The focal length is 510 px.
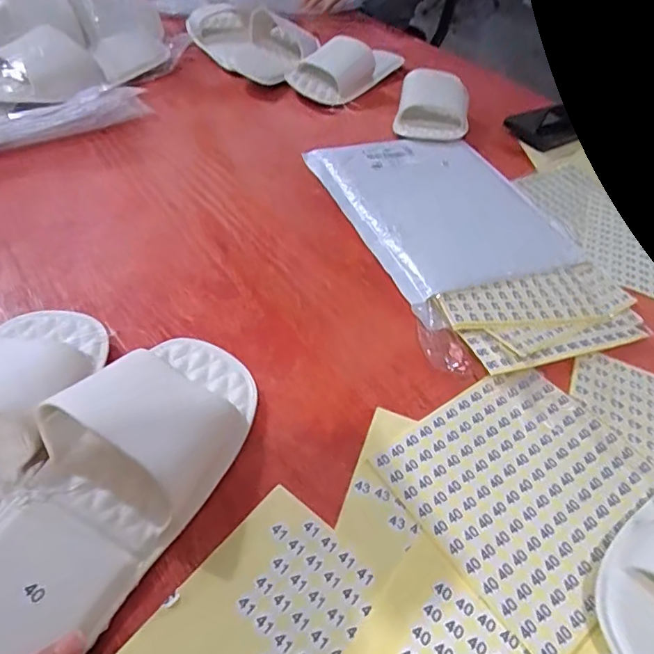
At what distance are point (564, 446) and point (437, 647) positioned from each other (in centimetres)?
17.0

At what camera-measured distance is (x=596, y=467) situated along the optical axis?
362mm

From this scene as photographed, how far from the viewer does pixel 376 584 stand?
0.30 meters

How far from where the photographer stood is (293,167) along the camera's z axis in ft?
1.97

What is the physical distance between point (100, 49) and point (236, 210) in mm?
367

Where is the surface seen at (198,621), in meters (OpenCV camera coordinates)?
(-0.071, 0.162, 0.280)

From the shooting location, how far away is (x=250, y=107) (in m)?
0.70

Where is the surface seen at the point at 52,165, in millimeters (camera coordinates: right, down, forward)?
(-305, -180, 565)

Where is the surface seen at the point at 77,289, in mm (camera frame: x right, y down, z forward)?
(-220, -33, 448)

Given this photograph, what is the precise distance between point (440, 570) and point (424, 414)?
11.2cm

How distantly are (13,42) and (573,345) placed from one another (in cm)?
74.4

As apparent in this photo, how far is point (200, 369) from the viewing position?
15.08 inches

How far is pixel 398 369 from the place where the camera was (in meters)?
0.41

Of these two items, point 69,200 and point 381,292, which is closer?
point 381,292

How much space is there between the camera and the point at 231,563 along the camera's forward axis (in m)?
0.30

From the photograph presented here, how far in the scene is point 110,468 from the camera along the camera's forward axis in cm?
31.6

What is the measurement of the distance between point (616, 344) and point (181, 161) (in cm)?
49.2

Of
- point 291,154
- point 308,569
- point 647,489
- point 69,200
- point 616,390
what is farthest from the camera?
point 291,154

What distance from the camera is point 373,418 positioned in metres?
0.38

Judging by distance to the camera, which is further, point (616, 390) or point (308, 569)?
point (616, 390)

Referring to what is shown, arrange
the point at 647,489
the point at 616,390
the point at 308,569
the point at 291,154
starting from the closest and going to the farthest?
the point at 308,569 → the point at 647,489 → the point at 616,390 → the point at 291,154

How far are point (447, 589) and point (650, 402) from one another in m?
0.24

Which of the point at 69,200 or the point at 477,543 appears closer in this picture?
the point at 477,543
